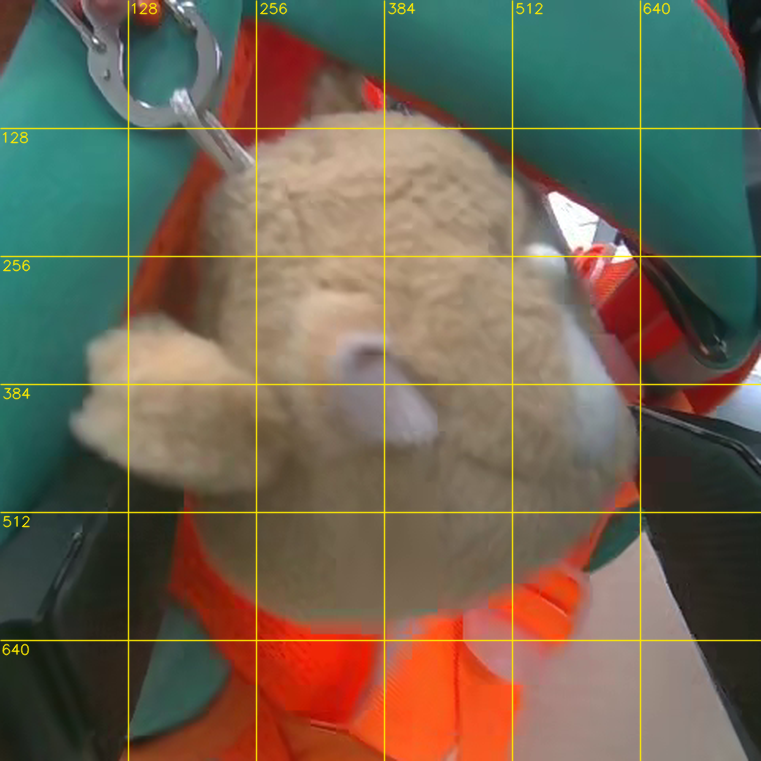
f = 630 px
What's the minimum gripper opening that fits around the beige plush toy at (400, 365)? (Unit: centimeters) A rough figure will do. approximately 6 centimetres
